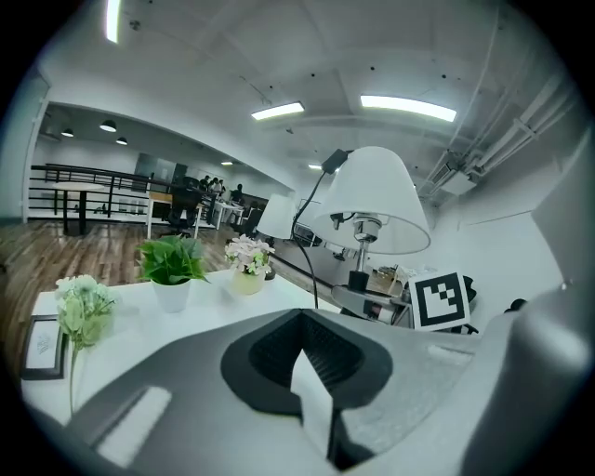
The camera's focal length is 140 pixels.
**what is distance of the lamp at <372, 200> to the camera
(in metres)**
About 0.16 meters.

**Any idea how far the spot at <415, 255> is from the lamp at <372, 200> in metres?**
About 5.25 meters.

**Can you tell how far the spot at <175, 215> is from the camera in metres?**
About 1.77 meters.

